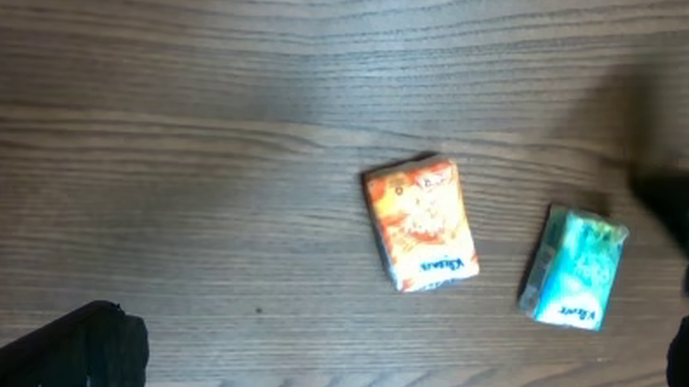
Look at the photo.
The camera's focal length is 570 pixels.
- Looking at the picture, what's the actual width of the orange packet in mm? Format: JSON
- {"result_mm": 52}
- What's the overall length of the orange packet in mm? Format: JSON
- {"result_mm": 78}
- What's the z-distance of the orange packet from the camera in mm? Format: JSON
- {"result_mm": 325}
